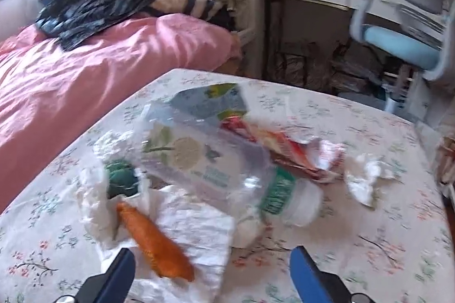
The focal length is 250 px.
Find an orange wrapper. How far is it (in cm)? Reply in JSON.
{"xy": [155, 244], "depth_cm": 18.2}
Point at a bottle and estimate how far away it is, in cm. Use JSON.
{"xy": [212, 167], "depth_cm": 19.8}
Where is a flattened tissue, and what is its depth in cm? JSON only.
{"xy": [196, 240], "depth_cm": 19.7}
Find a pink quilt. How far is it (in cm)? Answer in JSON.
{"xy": [29, 110], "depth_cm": 31.0}
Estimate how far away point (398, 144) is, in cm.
31.0
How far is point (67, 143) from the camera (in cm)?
33.0
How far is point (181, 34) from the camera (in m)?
0.593
